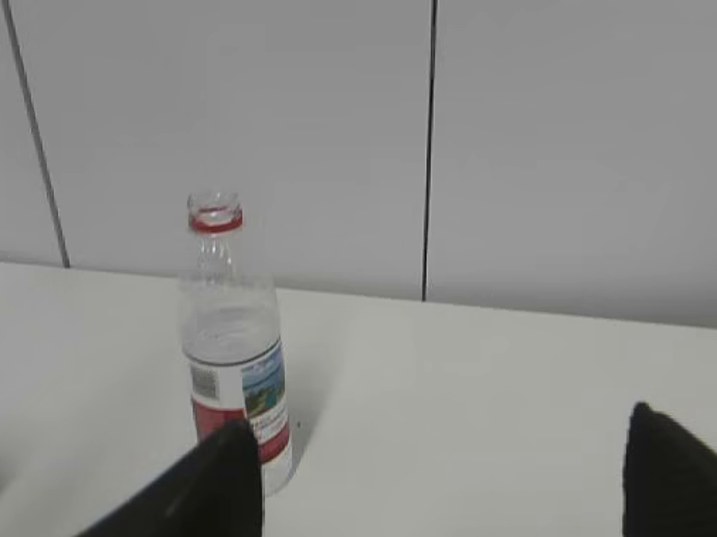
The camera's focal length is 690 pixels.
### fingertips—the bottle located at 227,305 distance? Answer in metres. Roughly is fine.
Approx. 0.33 m

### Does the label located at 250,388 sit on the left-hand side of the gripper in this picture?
Yes

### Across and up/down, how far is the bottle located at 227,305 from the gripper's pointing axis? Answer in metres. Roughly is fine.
Left: 0.12 m and down: 0.10 m

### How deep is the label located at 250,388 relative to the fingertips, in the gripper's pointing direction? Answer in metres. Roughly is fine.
Approx. 0.28 m

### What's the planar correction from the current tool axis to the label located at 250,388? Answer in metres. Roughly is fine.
Left: 0.12 m and down: 0.15 m

